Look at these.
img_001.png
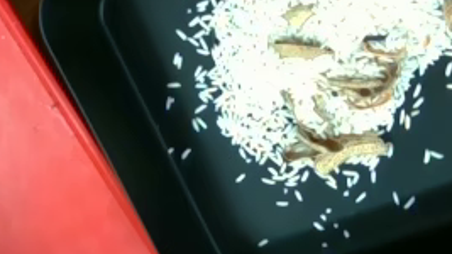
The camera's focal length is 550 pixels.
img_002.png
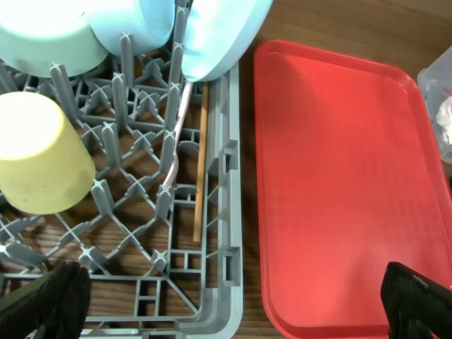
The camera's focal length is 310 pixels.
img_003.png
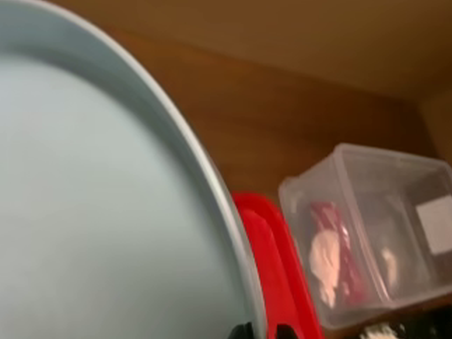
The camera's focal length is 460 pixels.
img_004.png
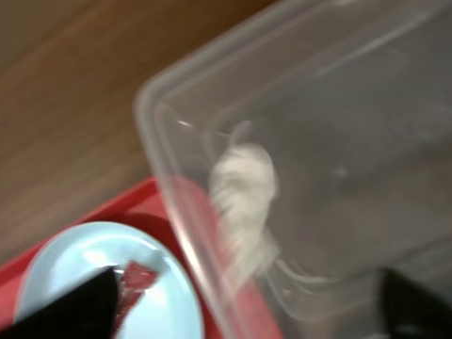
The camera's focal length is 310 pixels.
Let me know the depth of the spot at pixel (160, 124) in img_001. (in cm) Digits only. 27.0
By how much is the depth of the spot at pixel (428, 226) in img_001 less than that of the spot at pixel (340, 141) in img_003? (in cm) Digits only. 43.8
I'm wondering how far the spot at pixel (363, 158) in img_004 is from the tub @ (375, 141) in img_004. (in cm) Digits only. 1.6
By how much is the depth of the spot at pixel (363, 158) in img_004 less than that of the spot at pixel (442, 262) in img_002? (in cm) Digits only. 16.1
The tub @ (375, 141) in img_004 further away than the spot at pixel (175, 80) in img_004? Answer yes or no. Yes.
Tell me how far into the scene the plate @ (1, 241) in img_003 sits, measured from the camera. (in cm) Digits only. 10.8
